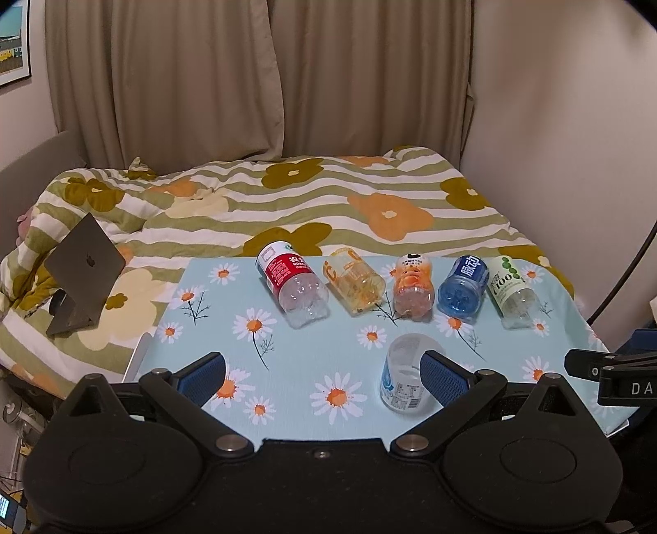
laptop (x, y): (83, 267)
range the blue-and-white label at pixel (404, 380) to point (248, 41): 136 centimetres
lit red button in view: NO
farther object (the daisy-print table at pixel (287, 394) | point (432, 220)): point (432, 220)
striped floral quilt position in the image: (328, 197)
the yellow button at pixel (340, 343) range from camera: no yellow button in view
point (513, 172) depth estimate: 99 centimetres
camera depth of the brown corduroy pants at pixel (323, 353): not in this picture
